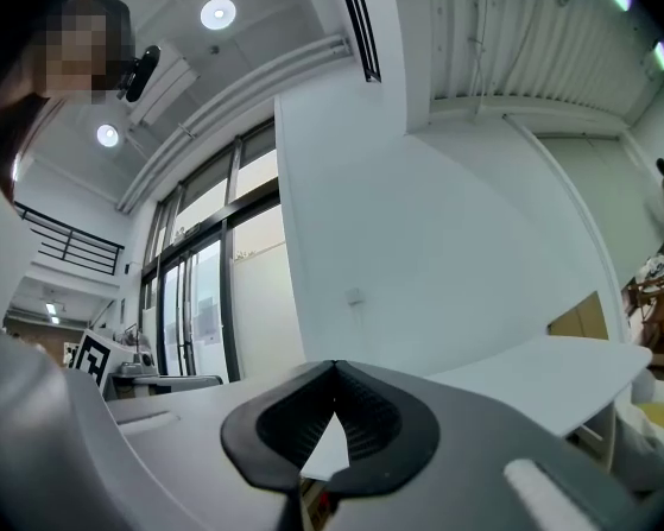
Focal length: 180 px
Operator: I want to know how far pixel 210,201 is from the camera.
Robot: 237.5 centimeters
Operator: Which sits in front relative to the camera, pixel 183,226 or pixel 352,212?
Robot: Pixel 352,212
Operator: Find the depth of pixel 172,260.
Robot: 220.1 centimeters
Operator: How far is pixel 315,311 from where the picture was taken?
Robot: 105.4 centimeters
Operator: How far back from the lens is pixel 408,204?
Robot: 107.5 centimeters
